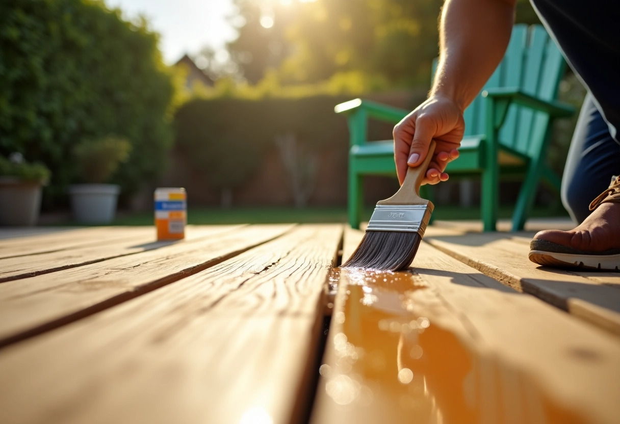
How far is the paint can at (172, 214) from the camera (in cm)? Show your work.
Endpoints: (170, 187), (170, 240)
Physical size ≈ 21.5 cm
Size in pixels = 240 − 187 = 53 px
Focal length ≈ 460 px
Distance from the camera = focal length × physical size ÷ size in pixels = 460 × 21.5 ÷ 53 = 186.6 cm
